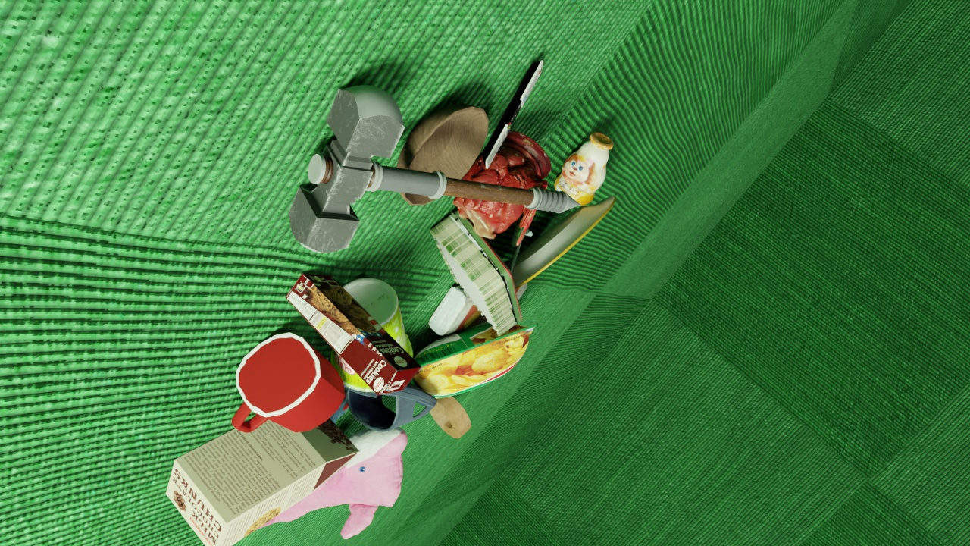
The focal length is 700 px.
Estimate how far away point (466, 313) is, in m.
1.093
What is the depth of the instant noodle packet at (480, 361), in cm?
109.3
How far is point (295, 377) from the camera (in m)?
0.702
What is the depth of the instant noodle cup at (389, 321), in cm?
79.4
